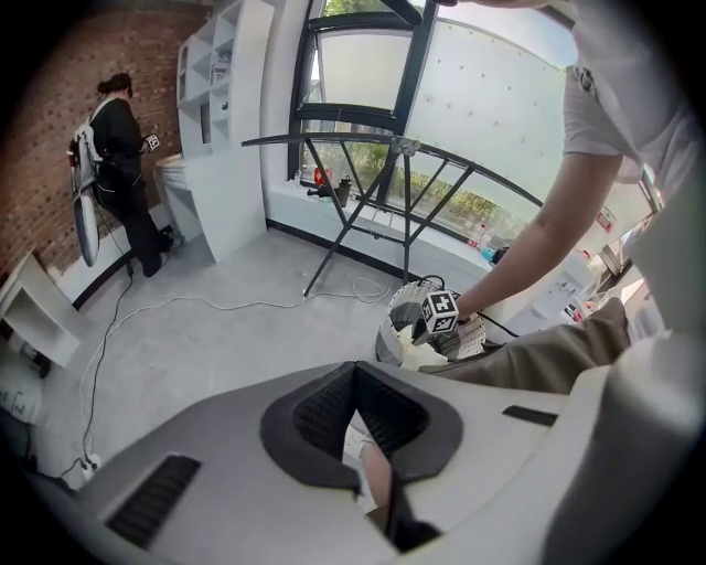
<question>In this picture, how far from the camera is point [276, 232]? In m, please. Leave out the unit.</question>
<answer>1.431</answer>
<question>From where this photo was taken, how far away is the black metal drying rack at [364, 138]? In m, please. Leave out the unit.</question>
<answer>0.414</answer>
<question>Estimate depth: point [346, 196]. In m, please. Leave out the unit.</question>
<answer>1.179</answer>
<question>Report the depth value at point [432, 206]. In m, please. Leave out the unit.</question>
<answer>1.219</answer>
<question>How far do you reckon point [432, 206] is from the black metal drying rack at [364, 138]? In m, please. Leave out the unit.</question>
<answer>1.028</answer>
<question>Compute the depth of point [296, 217] in camera coordinates. In m, please. Leave out the unit.</question>
<answer>1.328</answer>
<question>farther from camera: point [364, 168] than point [440, 142]? Answer yes or no.</question>
<answer>yes</answer>
